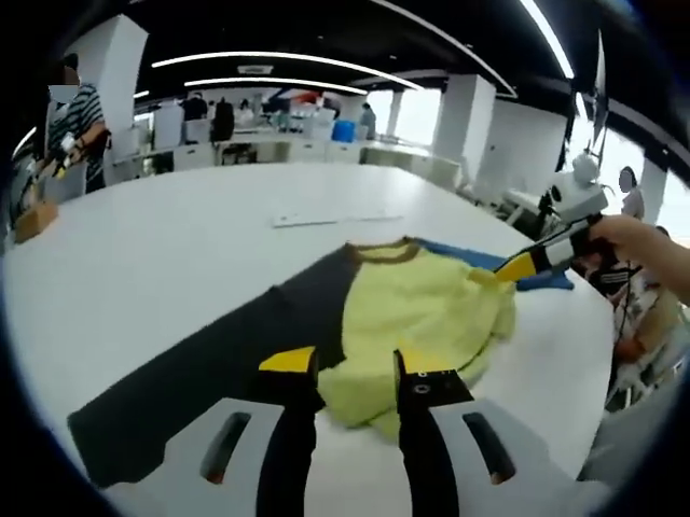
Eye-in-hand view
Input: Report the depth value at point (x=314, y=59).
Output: 341.6 centimetres
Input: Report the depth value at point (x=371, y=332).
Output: 22.3 centimetres
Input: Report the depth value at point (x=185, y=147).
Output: 152.1 centimetres
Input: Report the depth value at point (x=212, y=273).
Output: 26.1 centimetres
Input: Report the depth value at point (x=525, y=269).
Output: 20.4 centimetres
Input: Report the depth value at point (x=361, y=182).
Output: 74.1 centimetres
